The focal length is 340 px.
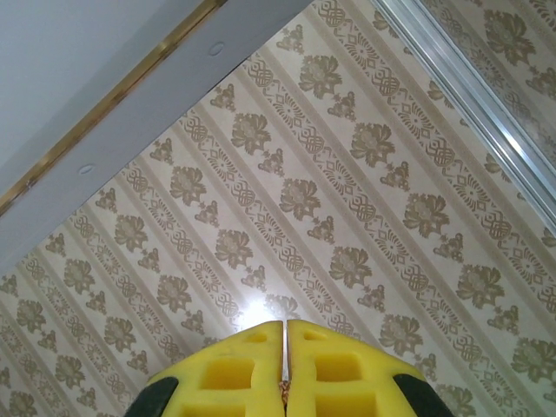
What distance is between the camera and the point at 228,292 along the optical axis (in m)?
0.583

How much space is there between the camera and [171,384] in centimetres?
6.2

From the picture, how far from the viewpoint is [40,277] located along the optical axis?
0.649 metres

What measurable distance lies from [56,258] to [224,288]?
1.106ft

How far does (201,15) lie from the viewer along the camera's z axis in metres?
2.038

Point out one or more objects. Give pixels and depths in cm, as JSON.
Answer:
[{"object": "pale ceiling", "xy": [78, 69], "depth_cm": 188.7}]

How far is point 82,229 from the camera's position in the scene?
625 millimetres

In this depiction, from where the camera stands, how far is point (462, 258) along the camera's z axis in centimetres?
50.9

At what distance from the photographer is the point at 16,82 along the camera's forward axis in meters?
1.705

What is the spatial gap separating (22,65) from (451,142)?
6.582 ft

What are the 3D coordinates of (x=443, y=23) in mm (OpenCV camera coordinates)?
(215, -244, 443)

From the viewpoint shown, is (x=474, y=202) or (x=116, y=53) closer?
(x=474, y=202)

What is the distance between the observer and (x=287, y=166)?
0.548 meters

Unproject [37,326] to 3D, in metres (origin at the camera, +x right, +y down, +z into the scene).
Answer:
(-0.478, 0.232, 0.660)

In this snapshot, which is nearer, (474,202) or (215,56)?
(474,202)

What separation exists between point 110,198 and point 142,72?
1.870m

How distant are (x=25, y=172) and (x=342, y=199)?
2.610 m

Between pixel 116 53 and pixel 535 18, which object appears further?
pixel 116 53
